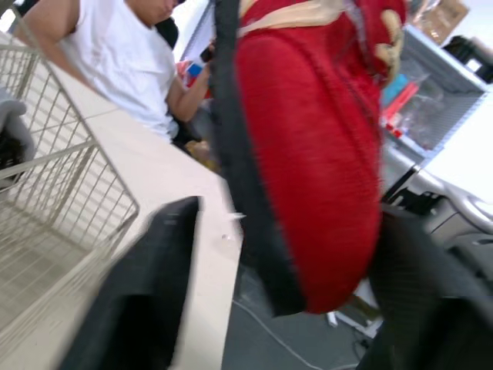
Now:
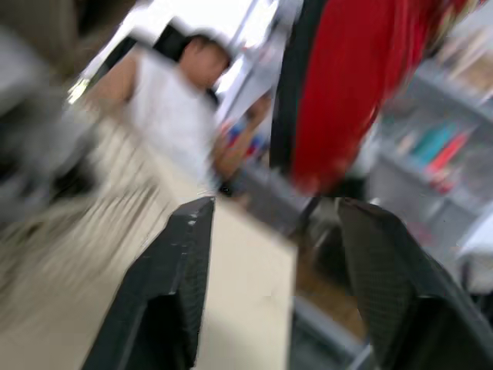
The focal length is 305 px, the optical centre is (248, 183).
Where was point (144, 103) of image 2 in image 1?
[86, 42]
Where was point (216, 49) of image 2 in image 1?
out of view
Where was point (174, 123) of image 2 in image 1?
[122, 66]
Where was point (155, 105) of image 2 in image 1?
[98, 44]
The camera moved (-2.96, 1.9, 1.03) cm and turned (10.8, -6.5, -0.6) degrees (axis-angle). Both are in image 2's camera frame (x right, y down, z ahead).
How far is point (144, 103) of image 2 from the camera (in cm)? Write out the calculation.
Same point in image 1: (86, 42)
Lens distortion: small
With the camera's turn undone = (86, 42) rotated by (-10.8, 6.5, 0.6) degrees = (138, 111)
Parallax in y = 111 − 103 = 8 px, too small to triangulate
Estimated depth ≈ 99.2 cm
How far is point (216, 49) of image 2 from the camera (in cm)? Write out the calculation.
Same point in image 1: out of view, so can't triangulate
Estimated depth ≈ 107.9 cm
